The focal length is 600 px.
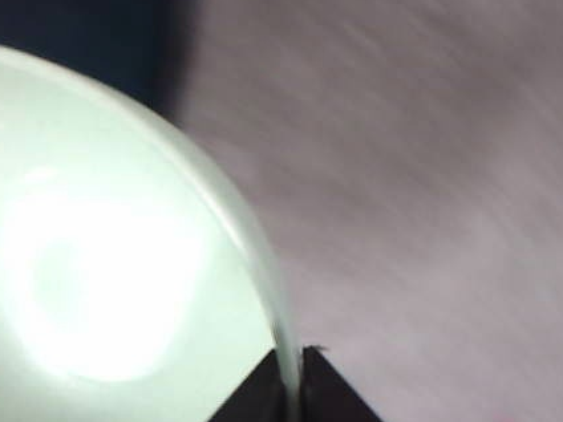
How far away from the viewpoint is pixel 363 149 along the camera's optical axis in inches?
9.95

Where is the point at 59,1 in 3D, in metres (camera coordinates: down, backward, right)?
(-0.089, -0.261, -0.095)

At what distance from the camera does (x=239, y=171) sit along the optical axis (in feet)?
0.858

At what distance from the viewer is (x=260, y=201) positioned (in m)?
0.261

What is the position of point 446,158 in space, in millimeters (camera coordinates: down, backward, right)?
(-22, -248, 68)

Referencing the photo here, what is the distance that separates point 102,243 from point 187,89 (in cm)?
11.6

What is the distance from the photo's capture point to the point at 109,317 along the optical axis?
0.544 ft

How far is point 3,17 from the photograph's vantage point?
26.5 centimetres

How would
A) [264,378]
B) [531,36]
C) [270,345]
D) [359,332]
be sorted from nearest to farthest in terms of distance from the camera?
[264,378]
[270,345]
[531,36]
[359,332]

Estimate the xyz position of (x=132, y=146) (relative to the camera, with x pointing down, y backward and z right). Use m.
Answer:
(-0.015, -0.143, -0.035)

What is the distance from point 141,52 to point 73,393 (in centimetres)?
14.9

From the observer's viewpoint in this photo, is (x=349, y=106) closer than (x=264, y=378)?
No

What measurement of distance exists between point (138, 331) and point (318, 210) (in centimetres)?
11.3

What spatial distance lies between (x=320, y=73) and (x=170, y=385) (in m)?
0.147

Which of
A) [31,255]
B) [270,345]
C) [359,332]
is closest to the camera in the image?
[270,345]

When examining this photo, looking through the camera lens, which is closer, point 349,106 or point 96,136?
point 96,136

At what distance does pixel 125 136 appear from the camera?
14.2 centimetres

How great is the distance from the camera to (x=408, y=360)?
258 millimetres

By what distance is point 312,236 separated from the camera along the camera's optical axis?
0.852 feet

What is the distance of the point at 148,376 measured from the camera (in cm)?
16.5

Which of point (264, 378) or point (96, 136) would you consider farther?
point (96, 136)

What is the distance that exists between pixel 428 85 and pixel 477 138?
3.0 cm

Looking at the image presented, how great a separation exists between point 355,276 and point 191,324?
115 mm
